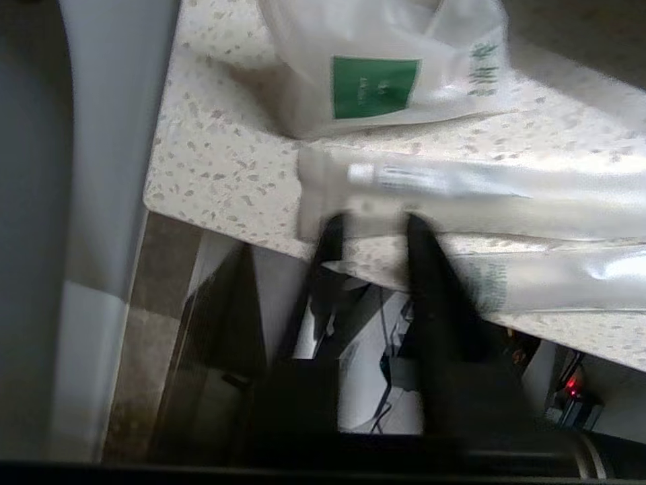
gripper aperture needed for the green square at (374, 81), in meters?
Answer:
0.028
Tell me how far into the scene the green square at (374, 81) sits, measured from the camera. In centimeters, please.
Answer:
14.7
